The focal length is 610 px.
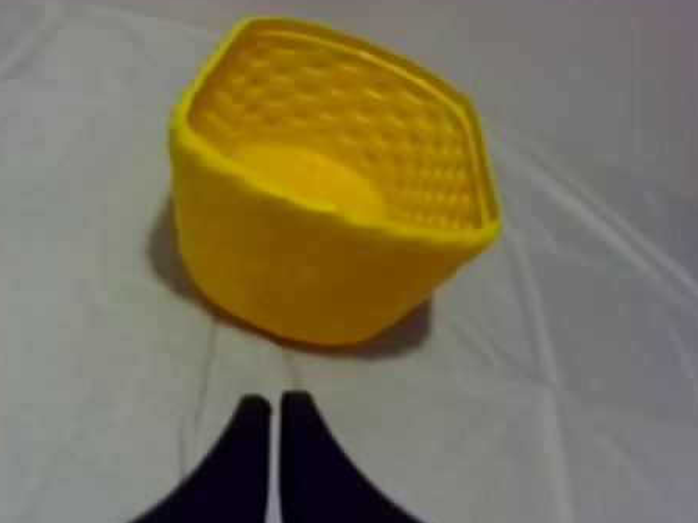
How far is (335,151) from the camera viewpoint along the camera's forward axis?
476 millimetres

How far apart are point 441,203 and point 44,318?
0.843 ft

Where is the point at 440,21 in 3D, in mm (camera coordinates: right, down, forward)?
(100, -256, 605)

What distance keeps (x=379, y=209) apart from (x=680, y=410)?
29.6cm

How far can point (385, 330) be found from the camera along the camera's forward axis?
37.6cm

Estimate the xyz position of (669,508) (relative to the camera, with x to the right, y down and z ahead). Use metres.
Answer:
(0.225, 0.168, 0.353)

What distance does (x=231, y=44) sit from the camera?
0.35 meters

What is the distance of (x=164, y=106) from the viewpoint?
0.46m

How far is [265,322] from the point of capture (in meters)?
0.33

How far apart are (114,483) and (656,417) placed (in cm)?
38.2

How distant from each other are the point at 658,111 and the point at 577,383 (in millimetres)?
434

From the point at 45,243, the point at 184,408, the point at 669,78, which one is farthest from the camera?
the point at 669,78

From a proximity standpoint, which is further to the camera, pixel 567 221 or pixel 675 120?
pixel 675 120

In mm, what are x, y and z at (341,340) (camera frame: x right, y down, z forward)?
(-4, 44, 340)

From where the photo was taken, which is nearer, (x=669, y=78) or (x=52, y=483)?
(x=52, y=483)

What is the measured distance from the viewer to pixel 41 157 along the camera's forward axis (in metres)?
0.37

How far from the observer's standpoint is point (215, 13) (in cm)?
58.7

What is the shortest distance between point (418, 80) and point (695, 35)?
425mm

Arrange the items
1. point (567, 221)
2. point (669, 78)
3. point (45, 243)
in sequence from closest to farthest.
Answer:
point (45, 243)
point (567, 221)
point (669, 78)

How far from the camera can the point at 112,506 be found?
238mm

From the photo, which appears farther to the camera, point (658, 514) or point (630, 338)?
point (630, 338)

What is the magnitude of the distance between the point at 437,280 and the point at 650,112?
519 mm

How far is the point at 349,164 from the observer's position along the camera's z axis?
478 millimetres
